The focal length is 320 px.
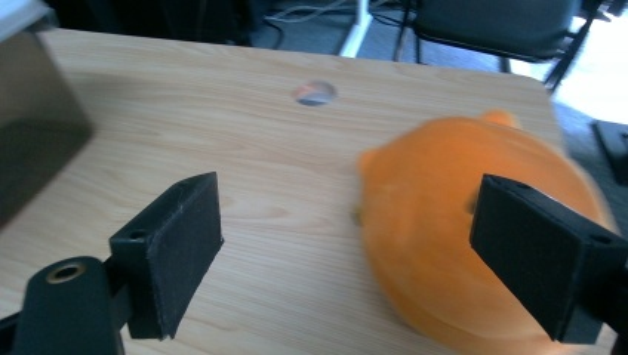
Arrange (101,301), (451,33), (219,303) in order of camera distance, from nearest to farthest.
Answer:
(101,301)
(219,303)
(451,33)

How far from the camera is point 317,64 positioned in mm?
410

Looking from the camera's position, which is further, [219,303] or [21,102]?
[21,102]

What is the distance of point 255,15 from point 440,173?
166.8 cm

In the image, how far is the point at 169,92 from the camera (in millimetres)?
388

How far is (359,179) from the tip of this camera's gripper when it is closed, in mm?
171

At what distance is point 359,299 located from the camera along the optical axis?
21.5 cm

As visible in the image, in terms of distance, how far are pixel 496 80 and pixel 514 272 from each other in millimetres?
353

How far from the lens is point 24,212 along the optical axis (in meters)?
0.281

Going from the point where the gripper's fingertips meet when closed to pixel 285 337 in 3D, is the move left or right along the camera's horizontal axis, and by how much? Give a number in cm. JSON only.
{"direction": "left", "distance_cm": 2.6}

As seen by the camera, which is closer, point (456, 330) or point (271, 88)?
point (456, 330)

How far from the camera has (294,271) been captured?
0.231m

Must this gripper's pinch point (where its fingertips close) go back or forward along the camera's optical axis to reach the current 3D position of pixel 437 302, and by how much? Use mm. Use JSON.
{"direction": "forward", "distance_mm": 28}

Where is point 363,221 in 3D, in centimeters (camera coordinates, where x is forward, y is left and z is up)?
(19.7, -3.1, -2.6)

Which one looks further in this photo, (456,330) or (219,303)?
(219,303)

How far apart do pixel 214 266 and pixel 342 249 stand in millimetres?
96

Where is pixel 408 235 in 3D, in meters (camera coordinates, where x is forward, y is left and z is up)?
(0.156, -0.046, -0.028)

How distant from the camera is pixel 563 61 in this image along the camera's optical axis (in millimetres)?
801

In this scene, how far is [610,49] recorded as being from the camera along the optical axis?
1436 mm

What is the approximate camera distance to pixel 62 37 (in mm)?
507

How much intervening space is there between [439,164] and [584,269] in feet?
0.338

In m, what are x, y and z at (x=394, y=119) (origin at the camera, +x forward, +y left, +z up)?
(0.332, -0.085, 0.061)

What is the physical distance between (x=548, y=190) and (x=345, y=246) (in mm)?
137

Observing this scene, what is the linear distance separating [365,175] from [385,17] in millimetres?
1730

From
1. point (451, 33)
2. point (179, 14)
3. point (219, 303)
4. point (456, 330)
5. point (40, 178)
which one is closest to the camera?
point (456, 330)

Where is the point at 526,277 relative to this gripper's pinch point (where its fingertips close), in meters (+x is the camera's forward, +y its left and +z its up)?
(-0.035, -0.043, -0.016)

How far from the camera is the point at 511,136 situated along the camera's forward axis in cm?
16.6
